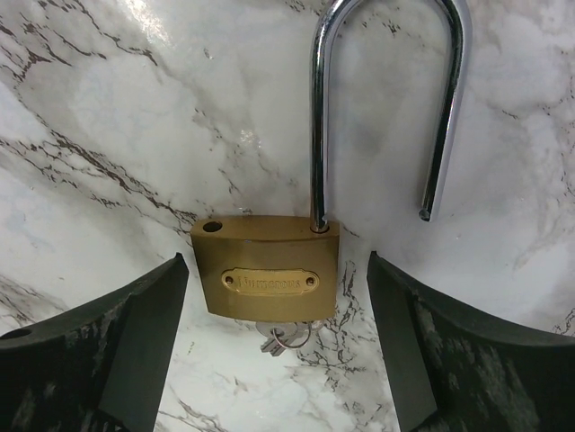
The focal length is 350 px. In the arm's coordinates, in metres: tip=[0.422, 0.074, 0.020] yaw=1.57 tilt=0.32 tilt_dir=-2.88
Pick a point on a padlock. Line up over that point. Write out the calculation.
Padlock: at (268, 267)
Going straight down, the gripper lands at: (275, 264)
Gap right in the image ≈ -0.002 m
Gap up in the image ≈ 0.007 m
Image right, in the arm's axes = (cos(yaw), sin(yaw)) = (cos(1.57), sin(1.57)) = (0.001, 1.000)
Image up, in the arm's axes = (-sin(yaw), cos(yaw)) = (-1.000, 0.001)
Move = gap right × image right + gap up × image up = -0.002 × (0.001, 1.000) + 0.007 × (-1.000, 0.001) = (-0.007, -0.002) m
New position = tip + move = (0.422, 0.074) + (-0.007, -0.002) = (0.415, 0.072) m
Length of the move = √((-0.007)² + (-0.002)²) = 0.007 m
Lined up to begin with (within 0.02 m)? 0.007 < 0.02, so yes
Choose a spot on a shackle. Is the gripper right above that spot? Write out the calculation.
Shackle: at (462, 49)
Going straight down, the gripper lands at: (275, 264)
Gap right in the image ≈ 0.057 m
Gap up in the image ≈ 0.082 m
Image right, in the arm's axes = (cos(yaw), sin(yaw)) = (cos(1.57), sin(1.57)) = (0.001, 1.000)
Image up, in the arm's axes = (-sin(yaw), cos(yaw)) = (-1.000, 0.001)
Move = gap right × image right + gap up × image up = 0.057 × (0.001, 1.000) + 0.082 × (-1.000, 0.001) = (-0.082, 0.057) m
New position = tip + move = (0.422, 0.074) + (-0.082, 0.057) = (0.340, 0.131) m
Length of the move = √((-0.082)² + 0.057²) = 0.100 m
Lined up (within 0.02 m)? 0.100 ≥ 0.02, so no
